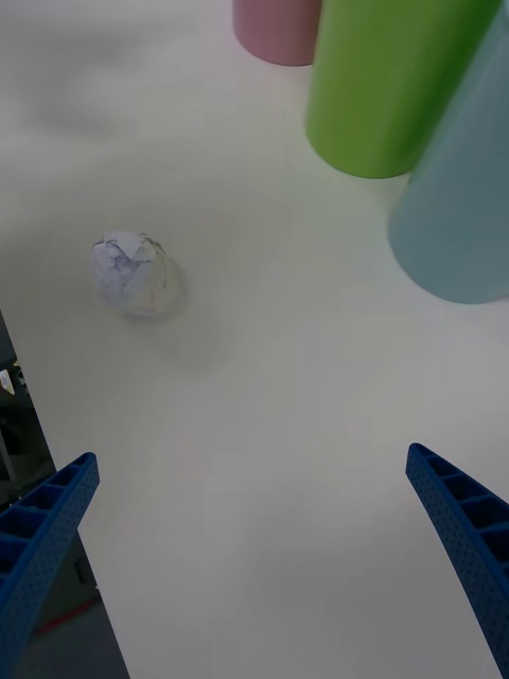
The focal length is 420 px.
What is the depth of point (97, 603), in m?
0.32
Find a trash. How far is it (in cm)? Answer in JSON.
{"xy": [128, 273], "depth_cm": 34.1}
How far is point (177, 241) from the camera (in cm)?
43.1
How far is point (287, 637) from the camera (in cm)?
31.9
